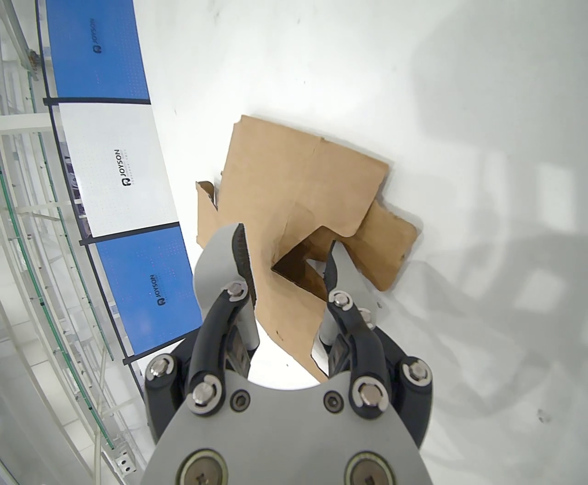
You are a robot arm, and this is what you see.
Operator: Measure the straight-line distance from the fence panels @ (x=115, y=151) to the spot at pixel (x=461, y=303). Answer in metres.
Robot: 3.010 metres
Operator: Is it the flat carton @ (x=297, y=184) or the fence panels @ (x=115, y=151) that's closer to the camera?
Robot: The flat carton
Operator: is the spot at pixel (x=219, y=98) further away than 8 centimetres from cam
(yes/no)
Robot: Yes
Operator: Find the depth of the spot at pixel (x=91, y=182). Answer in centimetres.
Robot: 210.9 centimetres
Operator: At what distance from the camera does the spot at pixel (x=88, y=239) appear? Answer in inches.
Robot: 84.2 inches
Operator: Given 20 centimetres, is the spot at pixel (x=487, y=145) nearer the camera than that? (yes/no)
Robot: Yes
